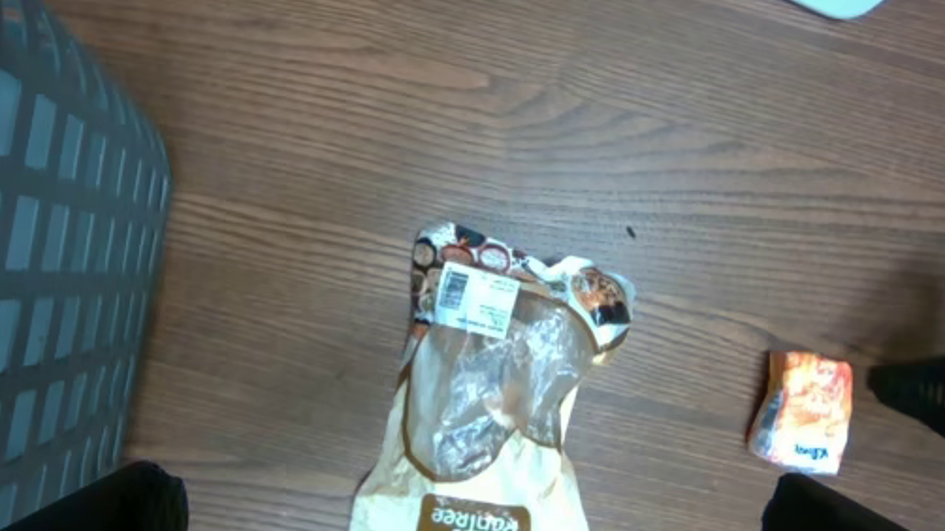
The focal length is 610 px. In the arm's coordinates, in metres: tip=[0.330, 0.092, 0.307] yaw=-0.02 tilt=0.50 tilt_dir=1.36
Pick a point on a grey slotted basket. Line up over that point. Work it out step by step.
Grey slotted basket: pixel (17, 177)
Going straight down, the gripper lands at: (419, 353)
Gap right in the picture ≈ -0.141 m
Gap up in the picture ≈ 0.073 m
Picture right, in the arm's axes = (cos(yaw), sin(yaw)) = (cos(-0.02), sin(-0.02)) = (1.000, -0.020)
Picture up, in the arm's axes = (-sin(yaw), cos(yaw)) = (0.020, 1.000)
Move = gap right * picture right + gap up * picture up = -0.141 * (1.000, -0.020) + 0.073 * (0.020, 1.000) = (-0.140, 0.076) m
Goal = tip + move = (0.330, 0.092) + (-0.140, 0.076) = (0.190, 0.168) m
Length of the move = sqrt((-0.140)^2 + 0.076^2) = 0.159 m
Lined up already (within 0.02 m)? 0.159 >= 0.02, so no
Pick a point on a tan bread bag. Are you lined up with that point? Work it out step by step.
Tan bread bag: pixel (469, 511)
Going straight down, the gripper lands at: (419, 353)
Gap right in the picture ≈ 0.031 m
Gap up in the picture ≈ -0.095 m
Picture right, in the arm's axes = (cos(yaw), sin(yaw)) = (cos(-0.02), sin(-0.02)) = (1.000, -0.020)
Picture up, in the arm's axes = (-sin(yaw), cos(yaw)) = (0.020, 1.000)
Move = gap right * picture right + gap up * picture up = 0.031 * (1.000, -0.020) + (-0.095) * (0.020, 1.000) = (0.029, -0.096) m
Goal = tip + move = (0.330, 0.092) + (0.029, -0.096) = (0.359, -0.004) m
Length of the move = sqrt(0.029^2 + (-0.096)^2) = 0.100 m
Lined up (within 0.02 m)? 0.100 >= 0.02, so no
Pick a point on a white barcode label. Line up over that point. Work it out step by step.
White barcode label: pixel (477, 292)
Going straight down, the gripper lands at: (419, 353)
Gap right in the picture ≈ 0.035 m
Gap up in the picture ≈ 0.039 m
Picture right, in the arm's axes = (cos(yaw), sin(yaw)) = (cos(-0.02), sin(-0.02)) = (1.000, -0.020)
Picture up, in the arm's axes = (-sin(yaw), cos(yaw)) = (0.020, 1.000)
Move = gap right * picture right + gap up * picture up = 0.035 * (1.000, -0.020) + 0.039 * (0.020, 1.000) = (0.036, 0.038) m
Goal = tip + move = (0.330, 0.092) + (0.036, 0.038) = (0.366, 0.130) m
Length of the move = sqrt(0.036^2 + 0.038^2) = 0.052 m
Lined up already (within 0.02 m)? 0.052 >= 0.02, so no
